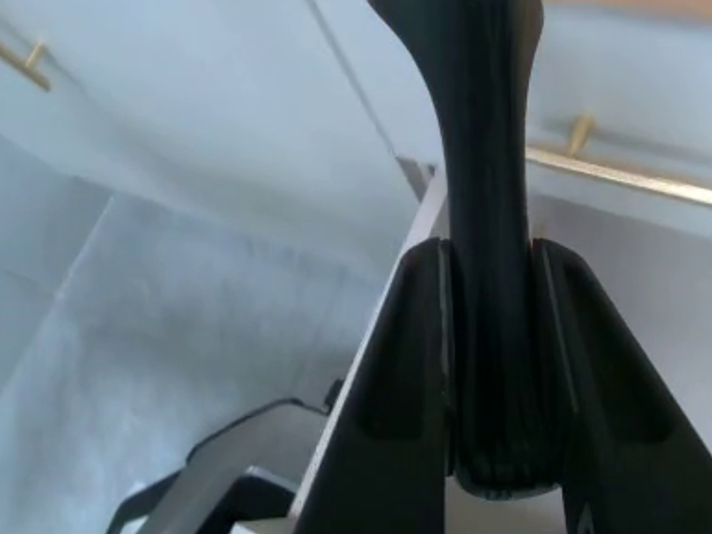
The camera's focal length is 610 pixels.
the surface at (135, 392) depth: 125.3 cm
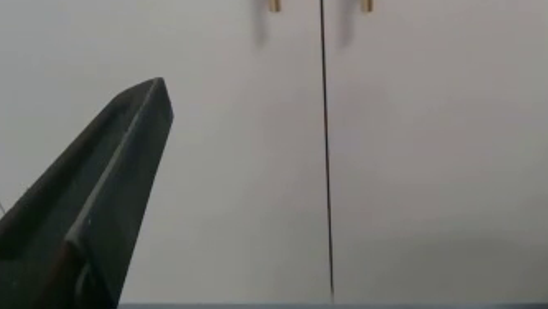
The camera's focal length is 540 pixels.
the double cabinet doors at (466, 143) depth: 57.2 cm
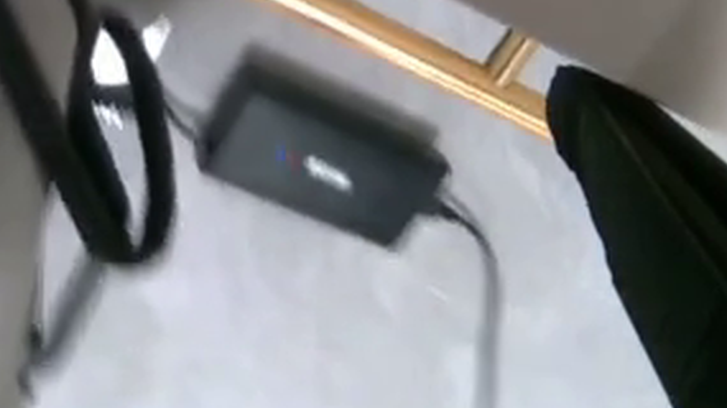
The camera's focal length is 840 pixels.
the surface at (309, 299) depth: 89.7 cm
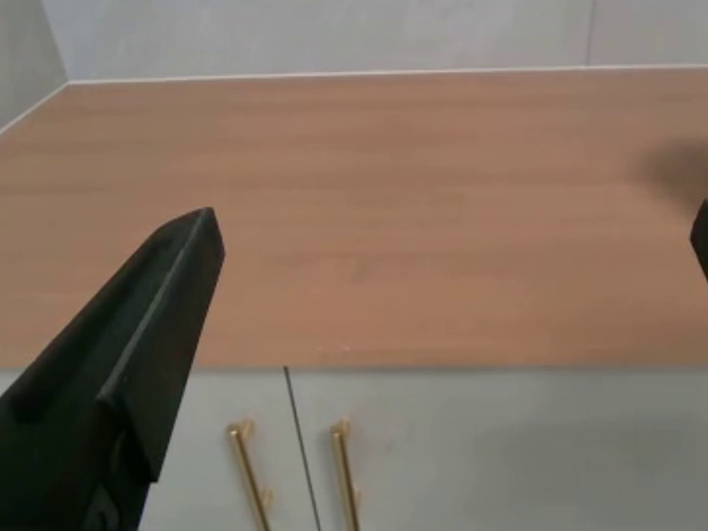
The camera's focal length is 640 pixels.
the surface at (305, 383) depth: 48.7 cm
